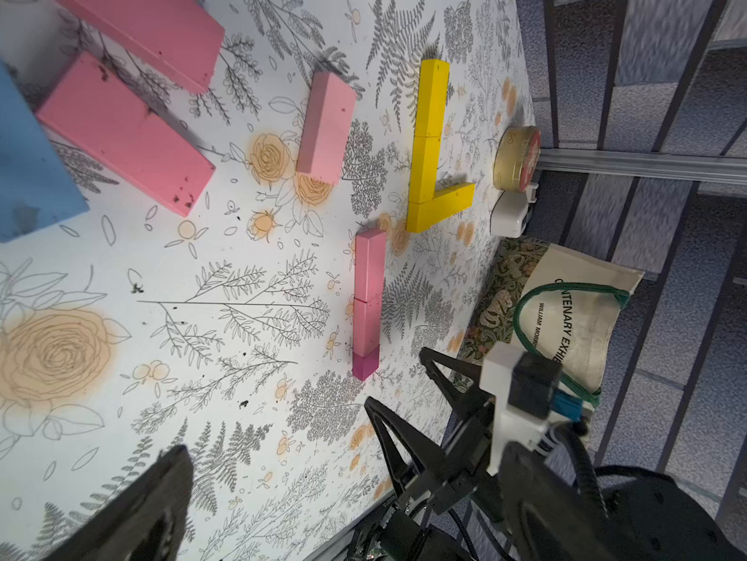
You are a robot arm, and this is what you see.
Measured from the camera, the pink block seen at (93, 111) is 11.9 centimetres away.
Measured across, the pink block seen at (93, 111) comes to 2.8 centimetres.
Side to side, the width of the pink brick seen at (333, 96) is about 3.2 centimetres.
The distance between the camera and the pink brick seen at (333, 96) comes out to 20.1 centimetres.
